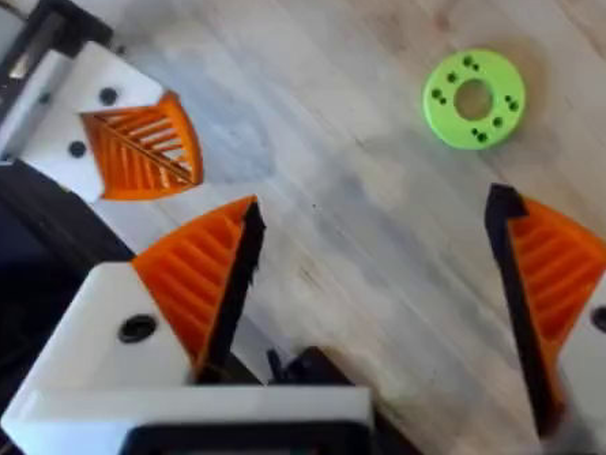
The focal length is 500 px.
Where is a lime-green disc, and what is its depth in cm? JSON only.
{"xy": [474, 64], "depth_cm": 44.5}
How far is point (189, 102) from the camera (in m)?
0.475
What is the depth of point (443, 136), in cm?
45.2
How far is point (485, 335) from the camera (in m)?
0.491
